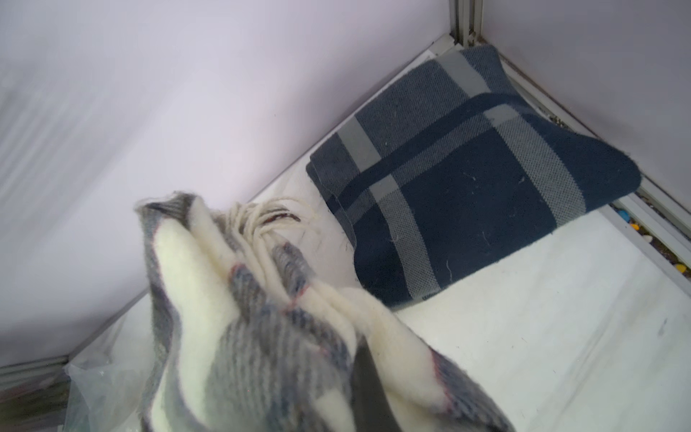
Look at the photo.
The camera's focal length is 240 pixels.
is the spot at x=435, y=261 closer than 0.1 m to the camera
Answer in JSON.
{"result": false}
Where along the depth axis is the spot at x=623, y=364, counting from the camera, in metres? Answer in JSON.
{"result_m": 0.218}
